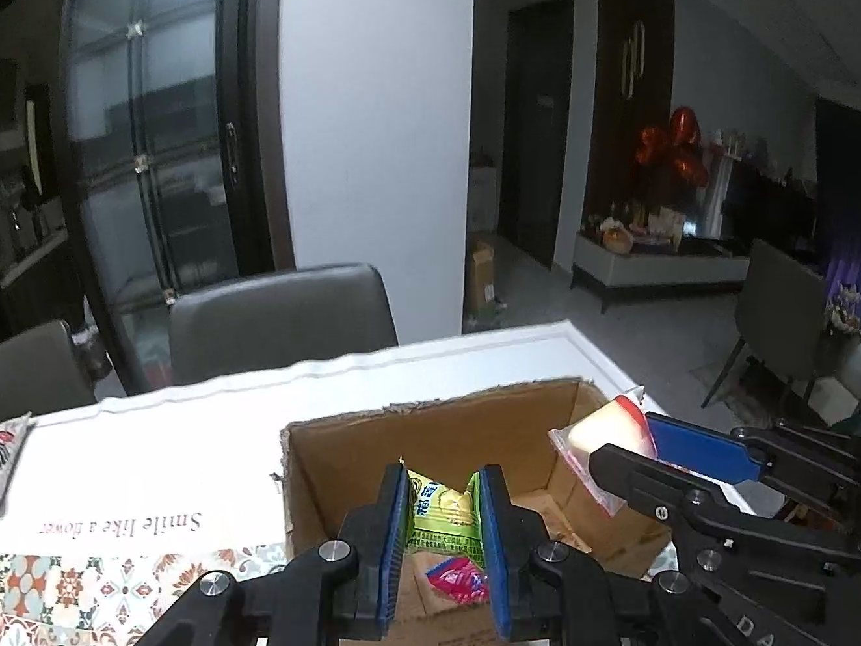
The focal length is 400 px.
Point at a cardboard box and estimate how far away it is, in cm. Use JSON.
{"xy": [481, 254], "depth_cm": 144.5}
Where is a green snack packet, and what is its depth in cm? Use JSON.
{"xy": [441, 516], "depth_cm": 11.3}
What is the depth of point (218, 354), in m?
0.562
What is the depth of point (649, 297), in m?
2.483
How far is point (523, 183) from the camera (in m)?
2.916
